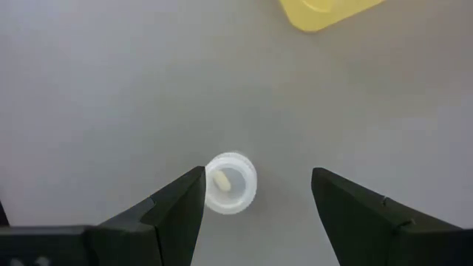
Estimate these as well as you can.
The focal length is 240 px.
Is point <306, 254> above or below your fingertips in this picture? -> In the picture, point <306, 254> is below the fingertips.
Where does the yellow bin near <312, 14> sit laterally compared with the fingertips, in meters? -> My estimate is 0.041 meters to the right.
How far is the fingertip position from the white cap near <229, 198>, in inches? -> approx 4.5 inches
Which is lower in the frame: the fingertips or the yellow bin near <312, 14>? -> The fingertips are lower in the frame.
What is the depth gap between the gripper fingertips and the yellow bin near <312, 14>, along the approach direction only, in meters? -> About 0.087 meters.
